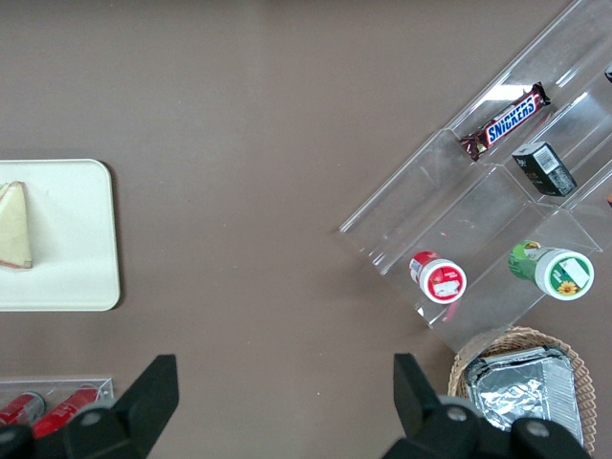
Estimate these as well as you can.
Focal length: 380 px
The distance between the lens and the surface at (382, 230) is 23.8 inches.
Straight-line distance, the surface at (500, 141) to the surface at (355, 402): 18.9 inches.
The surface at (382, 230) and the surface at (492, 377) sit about 10.1 inches from each other.
